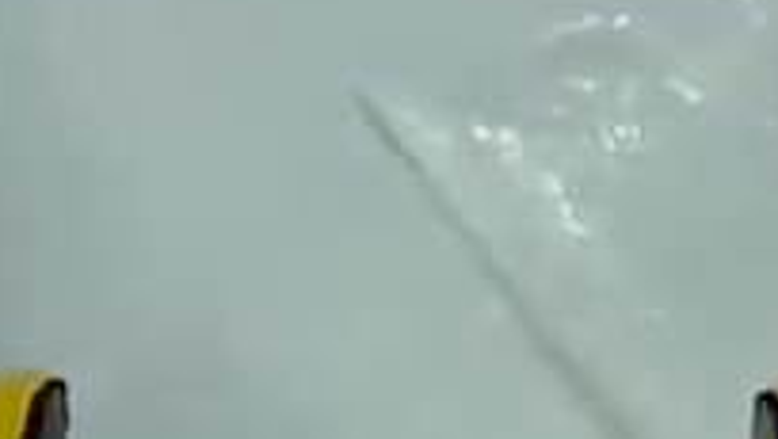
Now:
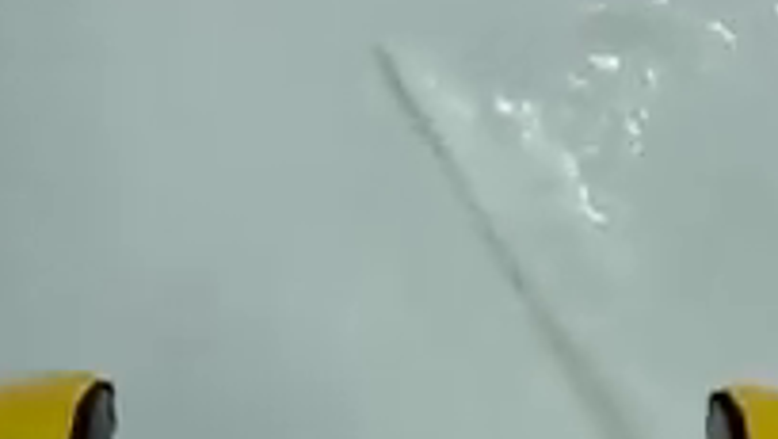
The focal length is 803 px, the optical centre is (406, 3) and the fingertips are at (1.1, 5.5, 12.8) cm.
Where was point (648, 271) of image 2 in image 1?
[636, 278]
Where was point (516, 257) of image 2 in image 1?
[504, 275]
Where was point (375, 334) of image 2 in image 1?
[372, 358]
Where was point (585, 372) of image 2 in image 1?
[582, 379]
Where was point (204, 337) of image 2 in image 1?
[199, 373]
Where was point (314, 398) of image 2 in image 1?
[312, 423]
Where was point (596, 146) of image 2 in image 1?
[577, 164]
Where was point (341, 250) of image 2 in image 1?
[334, 282]
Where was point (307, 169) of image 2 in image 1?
[296, 210]
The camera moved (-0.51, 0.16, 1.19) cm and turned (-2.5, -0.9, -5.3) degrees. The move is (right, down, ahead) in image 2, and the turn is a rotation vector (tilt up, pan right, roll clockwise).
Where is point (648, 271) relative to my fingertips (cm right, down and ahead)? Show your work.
Match in image 1: (636, 278)
Lens distortion: too large to triangulate
Depth by eye ≈ 21.8 cm
Right of the camera ≈ 7.0 cm
Down from the camera ≈ 7.8 cm
From the fingertips = (right, down, depth) - fingertips = (7.0, 7.8, 21.8) - (1.1, 5.5, 12.8) = (5.9, 2.3, 9.0) cm
Would closing now pinch that exact spot? no
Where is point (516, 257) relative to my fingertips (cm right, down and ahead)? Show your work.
Match in image 1: (504, 275)
Lens distortion: small
With the camera's turn undone = (504, 275) rotated by (2.5, 0.9, 5.3) degrees = (492, 245)
Parallax in x = 492 - 516 = -24 px
Pixels from centre = 492 - 406 = 86 px
Depth = (focal length × move right - pixels from centre × move ahead) / parallax = (803 × (-0.51) - 86 × 1.19) / (-24) = (-409.53 - 102.34) / (-24) = -511.87 / (-24) = 21.3 cm
Right of the camera ≈ 3.0 cm
Down from the camera ≈ 7.0 cm
From the fingertips = (right, down, depth) - fingertips = (3.0, 7.0, 21.3) - (1.1, 5.5, 12.8) = (1.9, 1.5, 8.5) cm
Would closing now pinch that exact spot? no
